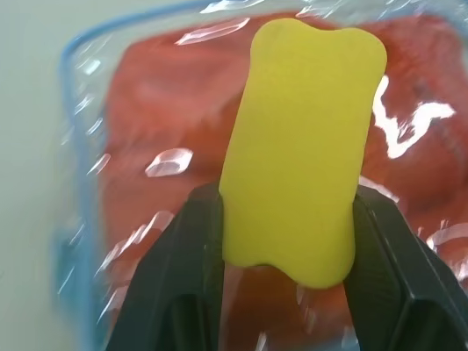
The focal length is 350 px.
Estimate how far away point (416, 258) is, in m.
0.064
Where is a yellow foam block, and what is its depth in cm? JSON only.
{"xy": [304, 149], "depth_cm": 8.7}
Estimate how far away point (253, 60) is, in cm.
9.9
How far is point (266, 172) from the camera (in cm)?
8.7
